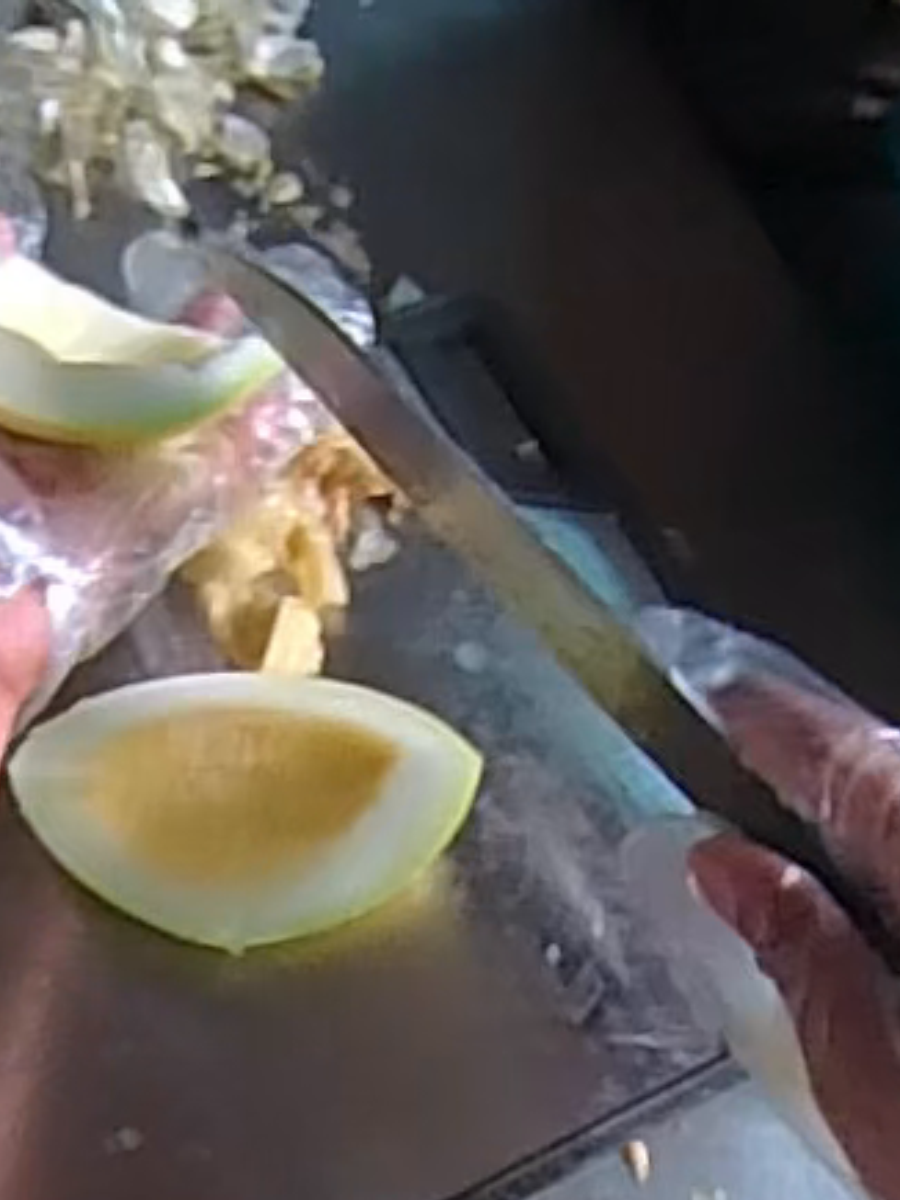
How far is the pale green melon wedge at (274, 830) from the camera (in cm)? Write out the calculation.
Edges: (7, 777), (482, 777)
Actual size ≈ 11.8 cm
Apparent size = 482 − 7 = 475 px
Focal length ≈ 1590 px
Distance = focal length × actual size / apparent size = 1590 × 11.8 / 475 = 39.5 cm
